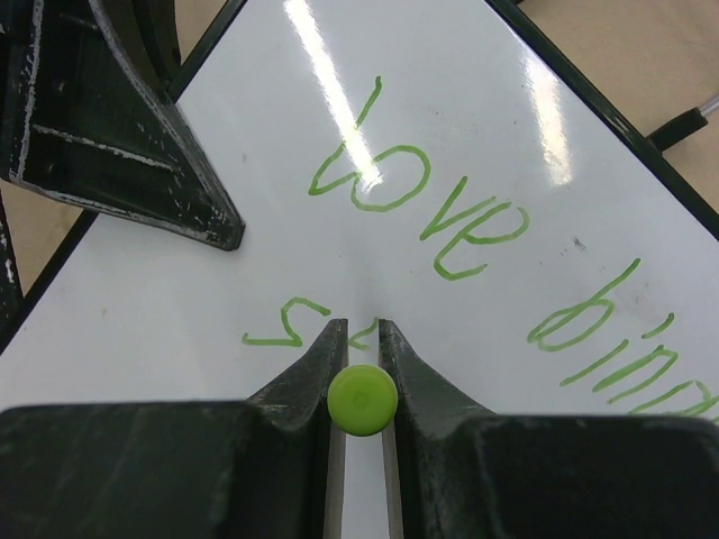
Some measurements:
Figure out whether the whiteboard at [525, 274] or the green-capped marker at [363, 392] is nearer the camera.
The green-capped marker.
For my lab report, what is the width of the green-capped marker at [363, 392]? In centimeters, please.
~1.3 centimeters.
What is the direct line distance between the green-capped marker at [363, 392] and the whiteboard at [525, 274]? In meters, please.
~0.108 meters.
